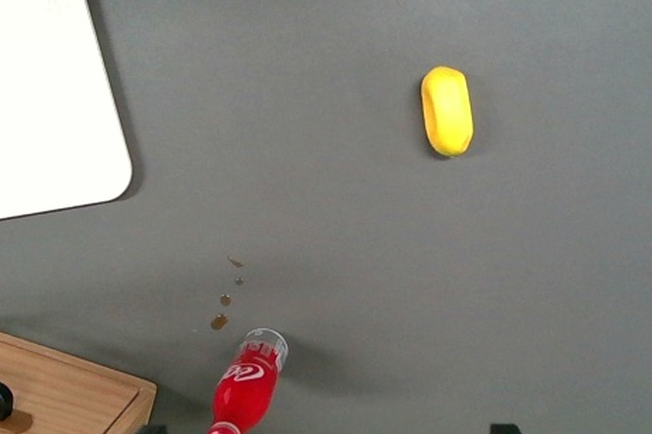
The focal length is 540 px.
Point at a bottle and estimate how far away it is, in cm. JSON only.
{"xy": [245, 389], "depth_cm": 50.0}
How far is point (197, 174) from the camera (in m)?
0.57
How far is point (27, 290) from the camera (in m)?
0.60
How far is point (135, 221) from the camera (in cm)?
58.1
